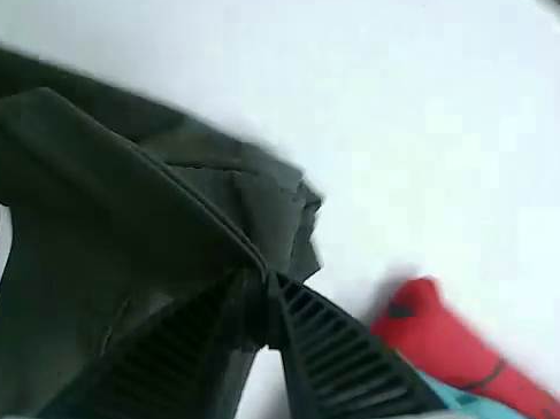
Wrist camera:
I want to know how far the surface at (60, 330) is from the red shirt at (451, 362). Answer: Roughly 15.4 cm in a straight line.
Can you estimate how far the surface at (324, 111) is from the surface at (438, 127)? Answer: It comes to 5.8 cm.
whats closer to the camera the surface at (438, 127) or the surface at (0, 102) Answer: That would be the surface at (0, 102).
How far is the surface at (324, 111) from where the picture was taken? Answer: Somewhere near 23.4 cm.
Who's farther from the camera here, the red shirt at (451, 362) or the surface at (183, 406)? Answer: I think the red shirt at (451, 362).
